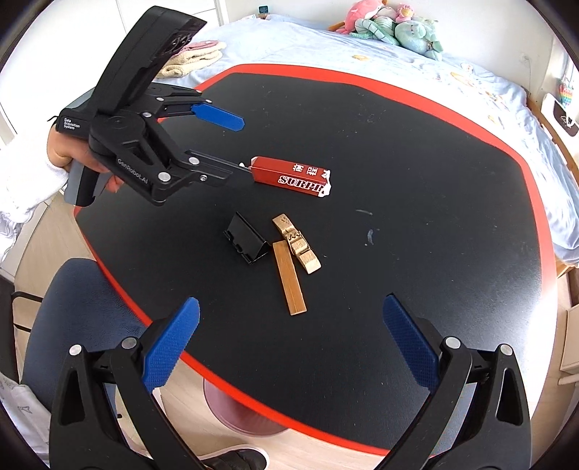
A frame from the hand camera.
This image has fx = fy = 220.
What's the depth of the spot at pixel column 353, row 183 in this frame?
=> Approximately 21.2 cm.
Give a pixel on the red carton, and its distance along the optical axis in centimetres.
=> column 291, row 176, 20.4 cm
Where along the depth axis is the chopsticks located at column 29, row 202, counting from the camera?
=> I don't see the chopsticks anywhere in the frame.
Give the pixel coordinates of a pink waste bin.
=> column 239, row 412
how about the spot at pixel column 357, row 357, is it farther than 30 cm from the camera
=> No.
